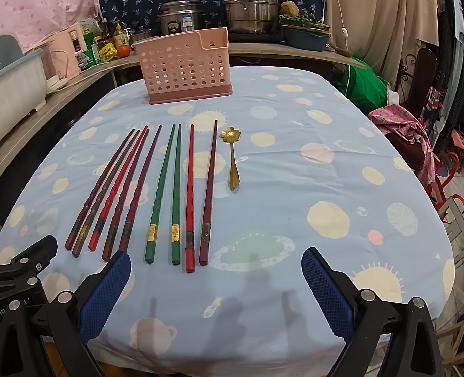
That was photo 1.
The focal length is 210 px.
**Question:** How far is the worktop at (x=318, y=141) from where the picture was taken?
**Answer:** 28.8 cm.

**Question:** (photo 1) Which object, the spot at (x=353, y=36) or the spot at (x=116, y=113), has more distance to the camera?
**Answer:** The spot at (x=353, y=36).

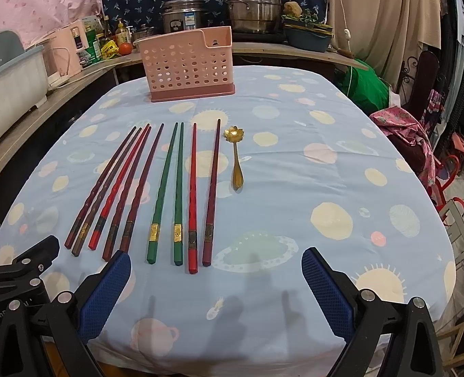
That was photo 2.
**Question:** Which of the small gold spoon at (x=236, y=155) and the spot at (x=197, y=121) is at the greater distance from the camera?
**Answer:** The spot at (x=197, y=121).

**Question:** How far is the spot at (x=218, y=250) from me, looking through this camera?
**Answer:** 18.1 cm.

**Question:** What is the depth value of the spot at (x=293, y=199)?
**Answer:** 21.9 cm.

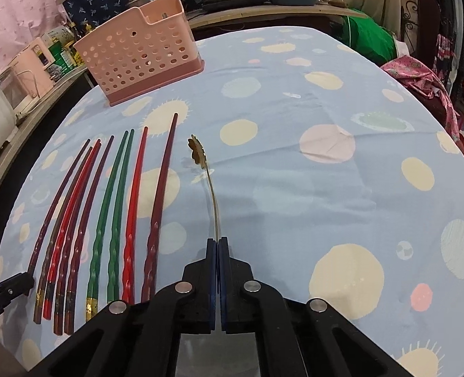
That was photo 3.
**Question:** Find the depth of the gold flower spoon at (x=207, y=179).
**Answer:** 16.5 cm.

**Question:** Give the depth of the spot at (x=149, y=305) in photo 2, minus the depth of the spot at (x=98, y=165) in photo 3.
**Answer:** -7.4 cm.

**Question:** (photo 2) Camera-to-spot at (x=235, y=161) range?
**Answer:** 26.3 cm.

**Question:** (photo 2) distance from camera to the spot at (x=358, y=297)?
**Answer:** 6.5 cm.

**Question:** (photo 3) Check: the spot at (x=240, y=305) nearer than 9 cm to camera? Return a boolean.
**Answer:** True

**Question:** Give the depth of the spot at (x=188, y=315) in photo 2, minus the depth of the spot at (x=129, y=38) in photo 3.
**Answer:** -8.7 cm.

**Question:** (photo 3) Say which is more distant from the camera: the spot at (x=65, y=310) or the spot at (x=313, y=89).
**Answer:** The spot at (x=313, y=89).

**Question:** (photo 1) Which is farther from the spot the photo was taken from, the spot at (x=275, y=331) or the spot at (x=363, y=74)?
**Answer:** The spot at (x=363, y=74).

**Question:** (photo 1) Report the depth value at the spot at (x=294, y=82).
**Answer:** 47.3 cm.

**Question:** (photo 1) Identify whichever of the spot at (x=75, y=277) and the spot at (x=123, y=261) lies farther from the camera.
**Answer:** The spot at (x=75, y=277).

